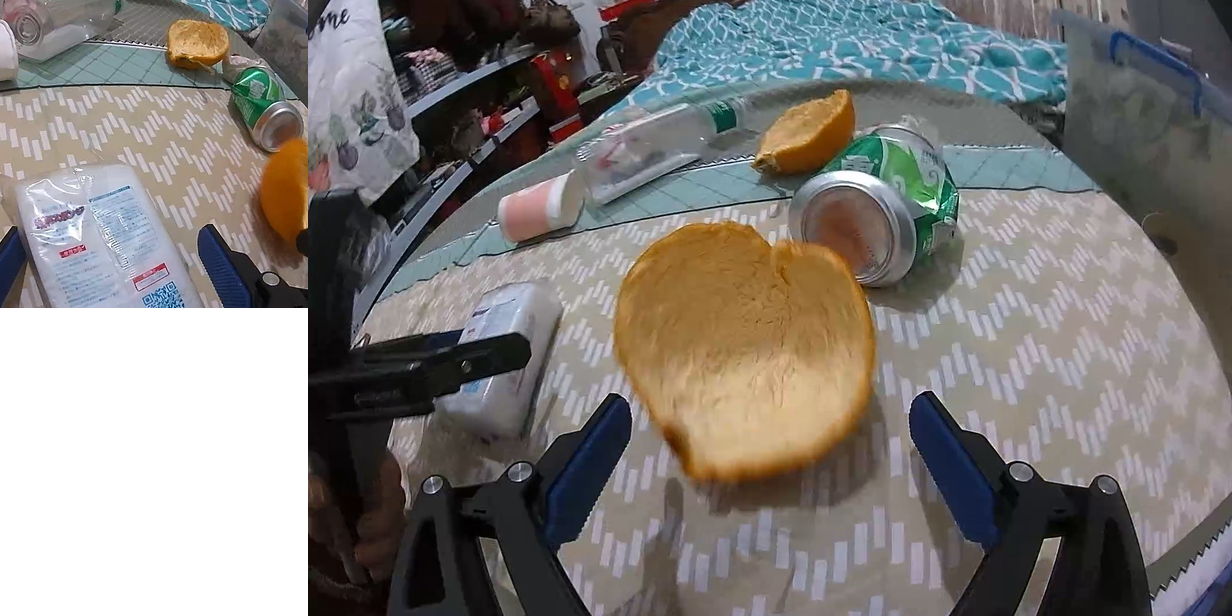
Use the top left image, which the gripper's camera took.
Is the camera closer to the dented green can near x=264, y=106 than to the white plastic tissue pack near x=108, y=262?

No

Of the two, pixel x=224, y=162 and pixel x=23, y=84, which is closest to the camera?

Pixel x=23, y=84

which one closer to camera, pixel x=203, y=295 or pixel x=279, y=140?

Pixel x=203, y=295

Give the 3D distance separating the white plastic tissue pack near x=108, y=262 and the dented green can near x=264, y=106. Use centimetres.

About 21.6 centimeters

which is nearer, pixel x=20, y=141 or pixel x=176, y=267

Pixel x=176, y=267

